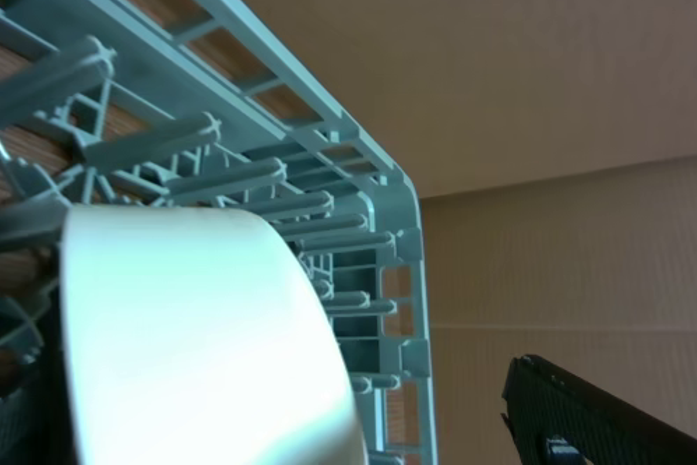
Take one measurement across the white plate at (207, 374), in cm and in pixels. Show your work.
Physical span ≈ 4.9 cm
Edge pixels: (64, 335), (333, 335)
Apparent span = 333 - 64 = 269 px
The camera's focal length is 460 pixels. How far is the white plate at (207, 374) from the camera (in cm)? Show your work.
Distance = focal length · physical span / apparent span = 460 · 4.9 / 269 = 8.4 cm
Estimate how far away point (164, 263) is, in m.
0.089
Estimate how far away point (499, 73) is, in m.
0.361
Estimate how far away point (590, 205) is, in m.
0.560
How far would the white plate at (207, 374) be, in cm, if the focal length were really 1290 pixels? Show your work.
Distance = focal length · physical span / apparent span = 1290 · 4.9 / 269 = 23.5 cm
